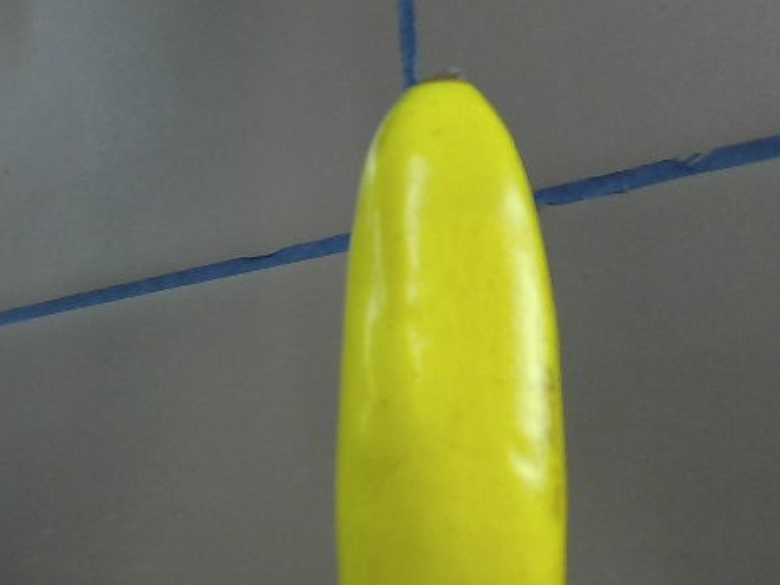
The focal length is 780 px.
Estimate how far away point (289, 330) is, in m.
0.439
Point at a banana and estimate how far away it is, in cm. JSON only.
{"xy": [449, 444], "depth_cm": 11.5}
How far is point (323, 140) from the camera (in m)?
0.451
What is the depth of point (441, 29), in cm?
42.4
